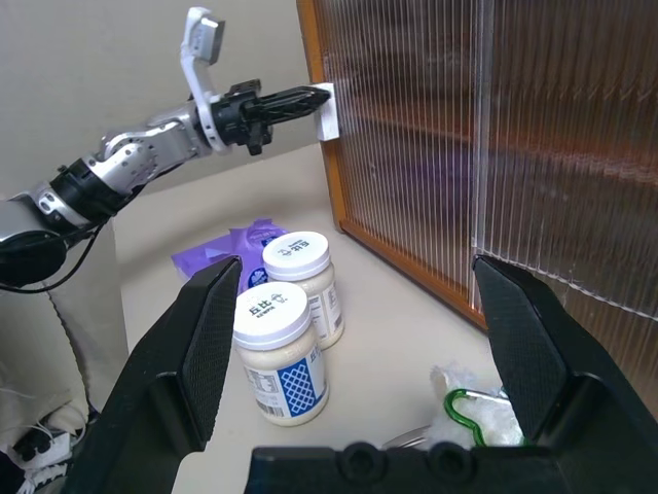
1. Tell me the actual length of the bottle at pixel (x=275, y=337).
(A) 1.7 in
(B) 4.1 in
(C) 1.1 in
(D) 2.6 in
(B) 4.1 in
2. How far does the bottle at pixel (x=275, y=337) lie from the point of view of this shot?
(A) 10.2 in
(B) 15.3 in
(A) 10.2 in
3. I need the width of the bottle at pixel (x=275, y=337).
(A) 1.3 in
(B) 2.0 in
(B) 2.0 in
